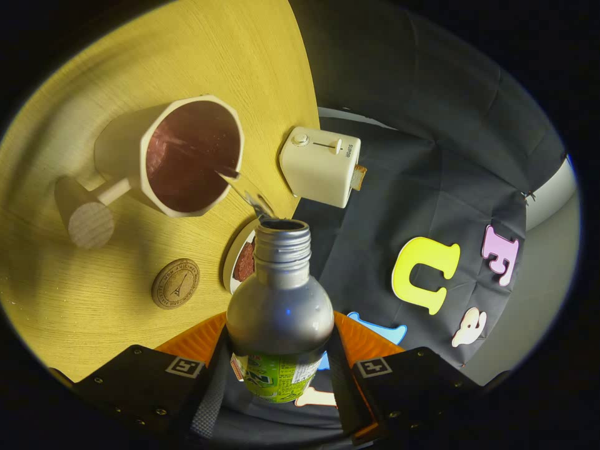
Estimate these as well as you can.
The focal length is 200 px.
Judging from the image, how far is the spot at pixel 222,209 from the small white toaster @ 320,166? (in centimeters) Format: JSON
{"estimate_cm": 21}

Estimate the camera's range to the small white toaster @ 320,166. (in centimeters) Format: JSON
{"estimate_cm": 38}

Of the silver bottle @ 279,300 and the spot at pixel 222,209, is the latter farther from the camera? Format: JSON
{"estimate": true}

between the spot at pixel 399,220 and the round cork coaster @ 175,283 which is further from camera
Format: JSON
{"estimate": "spot at pixel 399,220"}

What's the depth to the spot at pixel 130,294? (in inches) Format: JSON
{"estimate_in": 6}

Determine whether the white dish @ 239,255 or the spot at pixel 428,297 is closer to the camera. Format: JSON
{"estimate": "white dish @ 239,255"}

